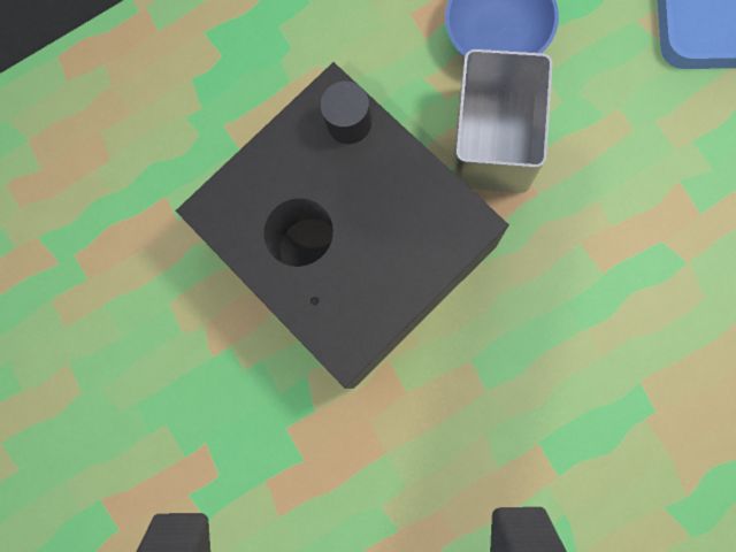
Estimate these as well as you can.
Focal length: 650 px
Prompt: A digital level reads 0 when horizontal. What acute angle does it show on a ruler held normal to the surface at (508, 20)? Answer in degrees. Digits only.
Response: 90

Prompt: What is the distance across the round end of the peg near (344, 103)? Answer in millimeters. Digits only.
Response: 30

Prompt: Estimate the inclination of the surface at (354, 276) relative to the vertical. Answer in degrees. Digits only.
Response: 90

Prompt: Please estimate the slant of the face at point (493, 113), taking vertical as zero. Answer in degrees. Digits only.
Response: 90

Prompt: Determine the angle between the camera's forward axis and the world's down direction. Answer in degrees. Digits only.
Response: 11

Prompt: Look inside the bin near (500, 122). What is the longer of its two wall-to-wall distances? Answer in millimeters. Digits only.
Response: 77

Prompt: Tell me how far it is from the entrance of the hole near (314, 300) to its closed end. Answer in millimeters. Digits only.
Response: 4

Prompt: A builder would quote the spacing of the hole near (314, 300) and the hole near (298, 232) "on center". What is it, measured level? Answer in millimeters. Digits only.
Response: 46

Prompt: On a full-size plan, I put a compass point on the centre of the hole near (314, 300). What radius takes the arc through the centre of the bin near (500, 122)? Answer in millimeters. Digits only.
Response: 182

